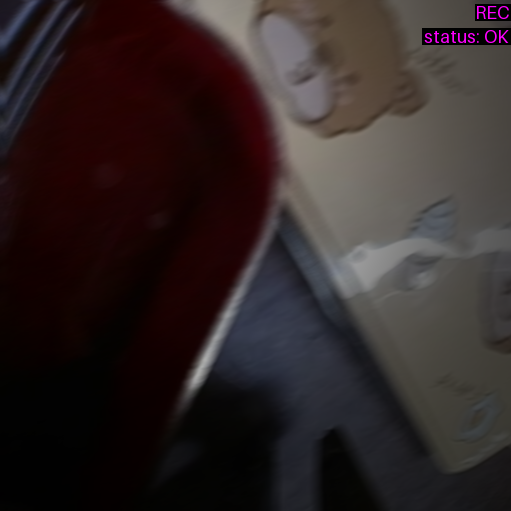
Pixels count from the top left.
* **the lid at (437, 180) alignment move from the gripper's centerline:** right by 0.03 m and up by 0.06 m
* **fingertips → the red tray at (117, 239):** 0.07 m
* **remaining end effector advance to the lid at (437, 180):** 0.03 m
